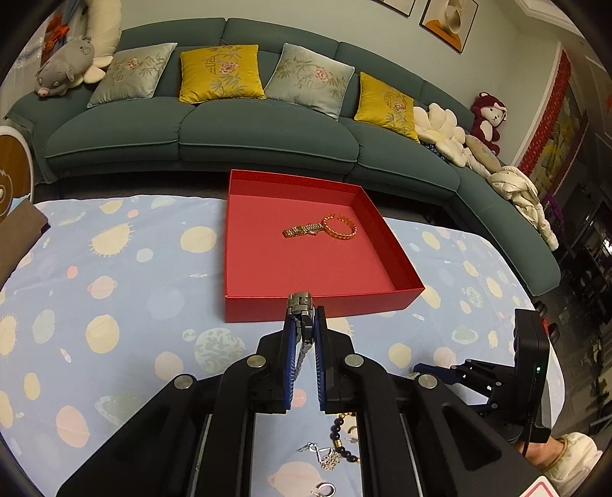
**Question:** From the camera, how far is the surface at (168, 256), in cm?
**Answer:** 26.2 cm

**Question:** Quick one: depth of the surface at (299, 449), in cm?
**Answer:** 16.1 cm

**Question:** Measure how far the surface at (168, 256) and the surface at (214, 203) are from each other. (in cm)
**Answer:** 12.8 cm

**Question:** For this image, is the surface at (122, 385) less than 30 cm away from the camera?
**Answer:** Yes

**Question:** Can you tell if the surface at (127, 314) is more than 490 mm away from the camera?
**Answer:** No

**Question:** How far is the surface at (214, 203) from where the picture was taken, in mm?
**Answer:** 354 mm

